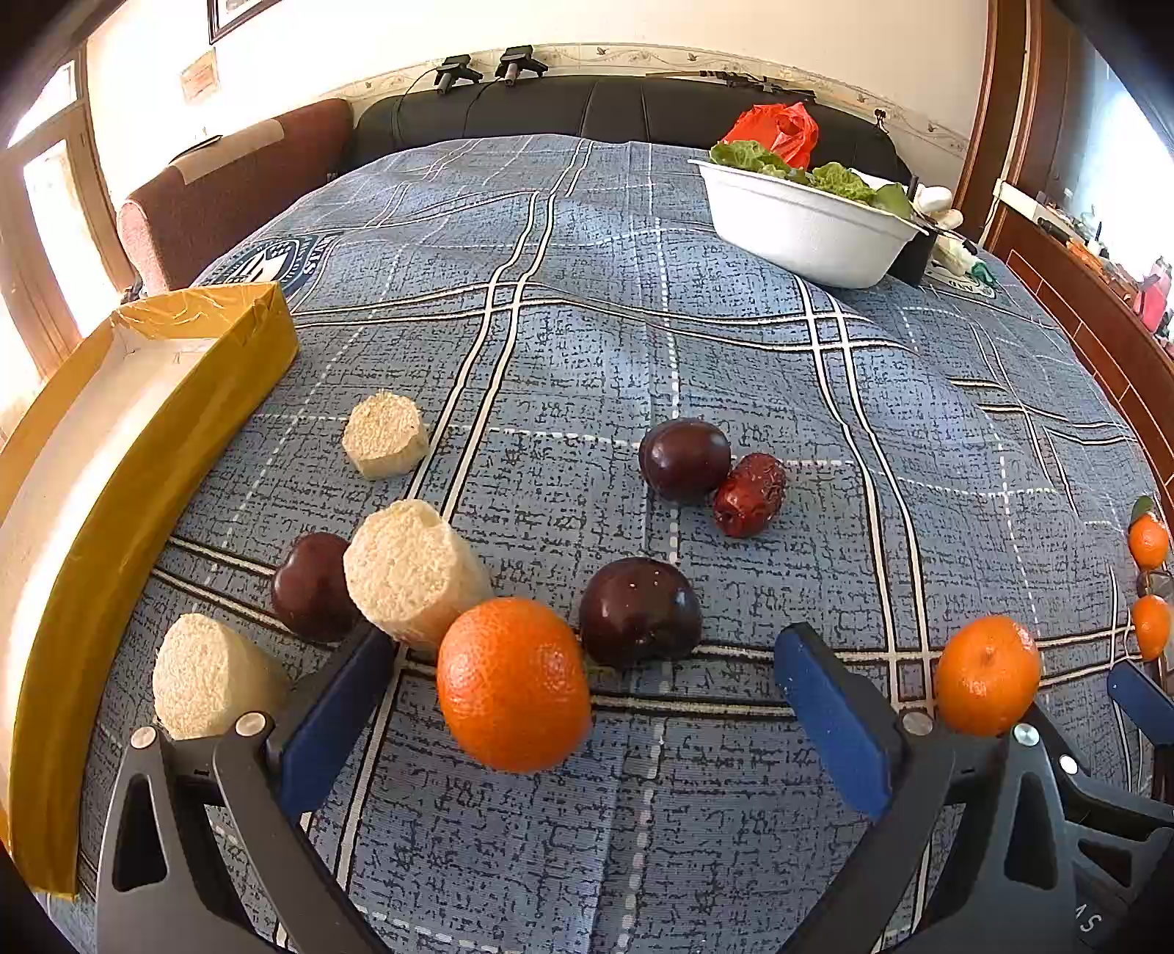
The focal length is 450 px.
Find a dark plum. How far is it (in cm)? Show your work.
Location: (638, 610)
Endpoints: (578, 622), (696, 600)
Size in the image = √((696 - 578)² + (622 - 600)²) = 120 px
Real size ≈ 2.8 cm
Depth = focal length · real size / size in the image = 450 · 2.8 / 120 = 10.5 cm
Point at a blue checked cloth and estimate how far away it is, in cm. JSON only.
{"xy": [660, 330], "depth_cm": 18.6}
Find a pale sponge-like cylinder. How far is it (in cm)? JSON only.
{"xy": [411, 572], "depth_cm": 9.2}
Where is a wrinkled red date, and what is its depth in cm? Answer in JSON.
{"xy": [750, 493], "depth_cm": 12.2}
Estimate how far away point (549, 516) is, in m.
0.137
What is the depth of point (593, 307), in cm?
18.9
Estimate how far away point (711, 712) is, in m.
0.101
